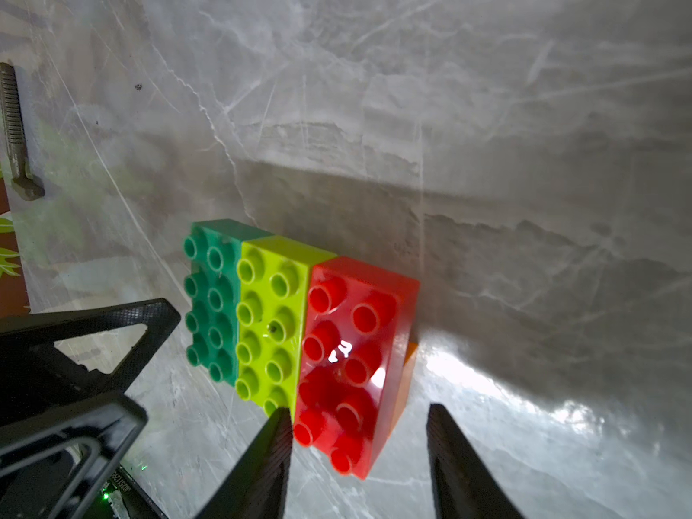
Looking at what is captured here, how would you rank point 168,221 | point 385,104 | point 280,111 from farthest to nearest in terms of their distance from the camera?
point 168,221, point 280,111, point 385,104

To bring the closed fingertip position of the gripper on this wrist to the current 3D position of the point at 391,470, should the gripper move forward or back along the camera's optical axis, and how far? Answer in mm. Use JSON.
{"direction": "forward", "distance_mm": 47}

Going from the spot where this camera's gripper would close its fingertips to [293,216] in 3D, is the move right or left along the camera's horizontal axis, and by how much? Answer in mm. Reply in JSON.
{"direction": "left", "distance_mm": 28}

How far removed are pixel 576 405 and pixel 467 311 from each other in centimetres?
4.4

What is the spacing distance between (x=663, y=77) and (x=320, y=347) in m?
0.118

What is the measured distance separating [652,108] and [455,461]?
0.325 ft

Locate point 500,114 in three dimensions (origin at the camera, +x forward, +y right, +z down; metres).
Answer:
(0.093, 0.050, -0.044)

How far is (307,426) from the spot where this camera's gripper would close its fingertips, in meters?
0.016

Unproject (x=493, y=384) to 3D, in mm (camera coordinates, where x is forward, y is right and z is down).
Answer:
(109, 56, 44)

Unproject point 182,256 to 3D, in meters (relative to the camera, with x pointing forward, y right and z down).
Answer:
(0.201, -0.111, -0.002)

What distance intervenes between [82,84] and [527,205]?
31.7 centimetres

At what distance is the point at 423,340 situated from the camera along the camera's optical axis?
12.1 cm

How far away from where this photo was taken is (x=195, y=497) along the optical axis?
10.28 inches

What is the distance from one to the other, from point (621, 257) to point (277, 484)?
0.117 meters

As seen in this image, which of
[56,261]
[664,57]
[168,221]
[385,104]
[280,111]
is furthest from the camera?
[56,261]

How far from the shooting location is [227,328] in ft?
0.408

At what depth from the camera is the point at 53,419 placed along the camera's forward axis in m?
0.088

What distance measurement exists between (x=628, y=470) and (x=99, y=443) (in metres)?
0.170

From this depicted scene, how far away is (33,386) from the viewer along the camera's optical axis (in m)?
0.145

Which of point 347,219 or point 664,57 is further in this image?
point 347,219

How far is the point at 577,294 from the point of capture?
9.1 cm

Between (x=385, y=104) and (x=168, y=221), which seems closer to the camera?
(x=385, y=104)

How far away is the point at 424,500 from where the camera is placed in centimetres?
13.5

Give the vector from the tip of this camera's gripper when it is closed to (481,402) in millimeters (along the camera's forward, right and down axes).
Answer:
(18, 51, 2)

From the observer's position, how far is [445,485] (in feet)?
0.260

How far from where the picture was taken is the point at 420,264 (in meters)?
0.116
